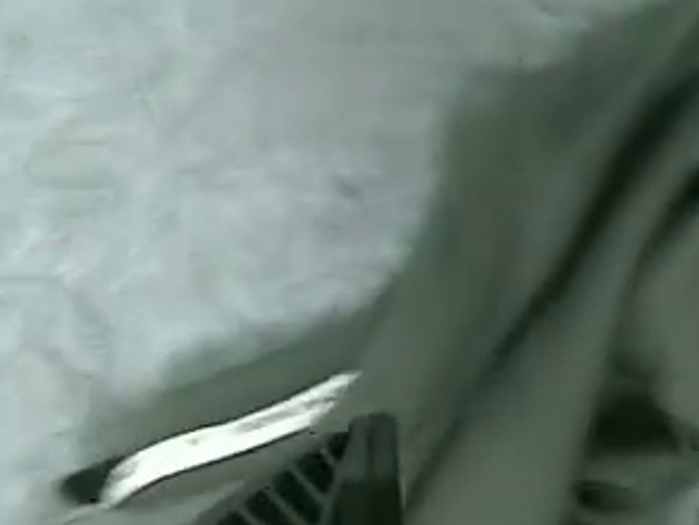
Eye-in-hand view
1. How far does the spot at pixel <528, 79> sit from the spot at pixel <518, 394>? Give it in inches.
It comes to 2.8 in.
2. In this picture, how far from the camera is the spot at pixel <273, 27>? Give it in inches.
Somewhere near 10.0 in.
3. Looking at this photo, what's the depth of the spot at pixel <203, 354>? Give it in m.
About 0.255 m from the camera.
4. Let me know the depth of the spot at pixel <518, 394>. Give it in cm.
Maybe 21.8 cm.
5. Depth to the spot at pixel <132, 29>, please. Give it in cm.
Approximately 26.2 cm.
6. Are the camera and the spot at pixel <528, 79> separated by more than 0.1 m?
yes
